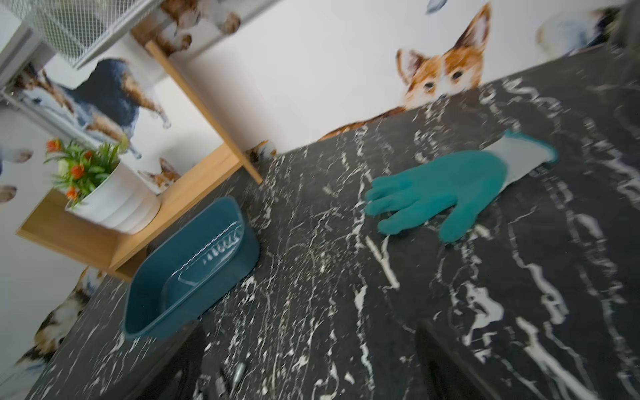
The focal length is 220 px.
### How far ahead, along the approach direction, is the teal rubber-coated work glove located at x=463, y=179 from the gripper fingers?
21.3 centimeters

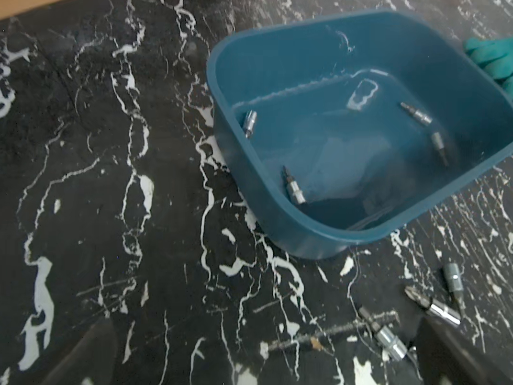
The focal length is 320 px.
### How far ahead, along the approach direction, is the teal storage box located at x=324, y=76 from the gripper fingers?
25.6 centimeters

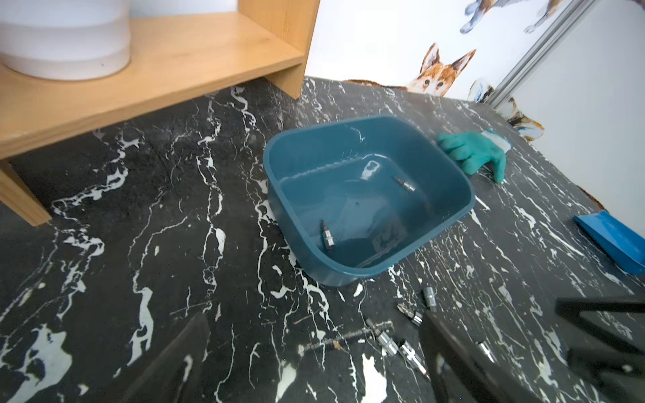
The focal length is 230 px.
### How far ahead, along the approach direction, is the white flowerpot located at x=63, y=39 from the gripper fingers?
13.6 centimeters

